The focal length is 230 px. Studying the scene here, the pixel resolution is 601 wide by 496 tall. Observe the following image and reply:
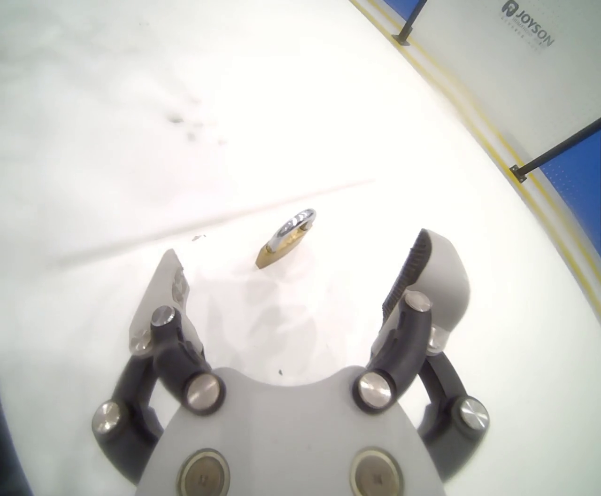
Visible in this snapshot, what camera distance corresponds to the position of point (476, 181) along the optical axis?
31.7cm

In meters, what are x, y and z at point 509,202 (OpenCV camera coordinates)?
(0.317, -0.054, 0.322)

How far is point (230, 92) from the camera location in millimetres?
243

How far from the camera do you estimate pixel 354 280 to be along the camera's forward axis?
0.206m

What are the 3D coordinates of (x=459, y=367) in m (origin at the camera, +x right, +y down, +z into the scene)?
(0.153, 0.121, 0.202)

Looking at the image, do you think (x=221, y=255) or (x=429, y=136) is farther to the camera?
(x=429, y=136)

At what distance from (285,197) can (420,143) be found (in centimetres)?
23.0

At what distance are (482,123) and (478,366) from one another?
6.896ft

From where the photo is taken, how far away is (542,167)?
4.705ft

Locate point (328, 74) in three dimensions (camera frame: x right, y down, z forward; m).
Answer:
(0.044, -0.231, 0.313)

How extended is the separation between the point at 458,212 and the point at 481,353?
16.5cm

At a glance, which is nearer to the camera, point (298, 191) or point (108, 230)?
point (108, 230)

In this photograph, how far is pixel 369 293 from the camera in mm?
205

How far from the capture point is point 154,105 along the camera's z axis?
0.209m

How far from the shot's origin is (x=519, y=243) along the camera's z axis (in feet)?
0.963

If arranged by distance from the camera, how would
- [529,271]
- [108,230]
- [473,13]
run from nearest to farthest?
[108,230]
[529,271]
[473,13]

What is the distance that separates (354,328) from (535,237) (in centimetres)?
33.2

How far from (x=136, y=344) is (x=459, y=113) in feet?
7.136

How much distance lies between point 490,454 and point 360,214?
25.0 cm

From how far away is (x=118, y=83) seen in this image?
0.207m

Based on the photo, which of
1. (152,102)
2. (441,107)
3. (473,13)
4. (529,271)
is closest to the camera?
(152,102)

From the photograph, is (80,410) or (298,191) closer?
(80,410)

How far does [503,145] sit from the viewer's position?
157.9cm
